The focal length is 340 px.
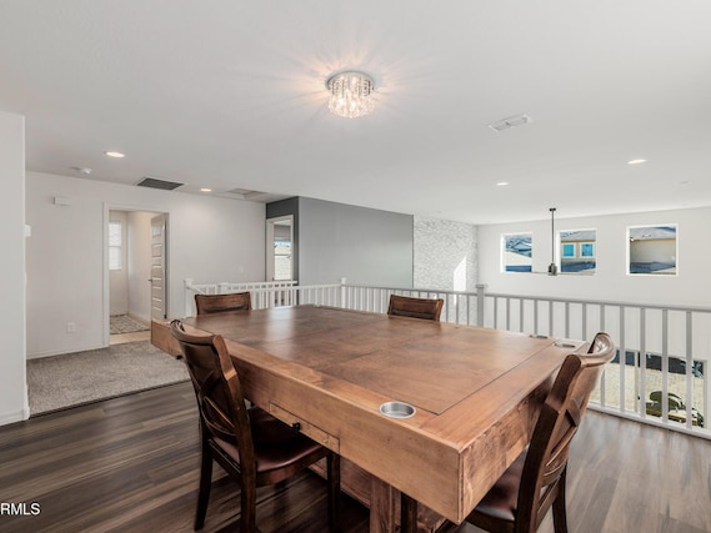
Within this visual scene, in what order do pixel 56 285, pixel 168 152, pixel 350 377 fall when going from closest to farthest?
pixel 350 377, pixel 168 152, pixel 56 285

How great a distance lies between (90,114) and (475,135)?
2.98 m

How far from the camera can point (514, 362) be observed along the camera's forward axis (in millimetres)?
1311

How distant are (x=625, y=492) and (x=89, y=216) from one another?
605 centimetres

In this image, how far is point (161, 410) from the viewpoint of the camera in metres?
2.85

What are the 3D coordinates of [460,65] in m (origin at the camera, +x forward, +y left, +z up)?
(1.88, -0.57, 1.10)

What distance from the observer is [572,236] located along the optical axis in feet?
26.9

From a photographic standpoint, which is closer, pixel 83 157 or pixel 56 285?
pixel 83 157

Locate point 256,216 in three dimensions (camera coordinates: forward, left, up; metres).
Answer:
(6.25, 1.81, 0.91)

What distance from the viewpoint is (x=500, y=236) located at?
9.30 m

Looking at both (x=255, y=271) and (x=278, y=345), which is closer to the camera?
(x=278, y=345)

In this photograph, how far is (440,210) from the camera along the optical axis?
6935 millimetres

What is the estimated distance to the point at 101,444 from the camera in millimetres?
2302

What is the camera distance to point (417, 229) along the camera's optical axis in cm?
778

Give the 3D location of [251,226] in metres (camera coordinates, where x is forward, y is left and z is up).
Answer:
(6.18, 1.88, 0.72)

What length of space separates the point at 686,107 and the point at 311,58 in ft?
8.33

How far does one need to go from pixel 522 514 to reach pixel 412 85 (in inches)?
83.6

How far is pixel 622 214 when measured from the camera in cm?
730

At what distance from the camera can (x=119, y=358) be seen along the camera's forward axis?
4.24 meters

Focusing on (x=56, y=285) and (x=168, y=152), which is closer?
(x=168, y=152)

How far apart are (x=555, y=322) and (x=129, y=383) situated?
8312 mm

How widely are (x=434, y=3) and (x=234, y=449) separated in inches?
79.9

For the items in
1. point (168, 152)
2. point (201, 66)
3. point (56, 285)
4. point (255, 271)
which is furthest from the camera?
point (255, 271)
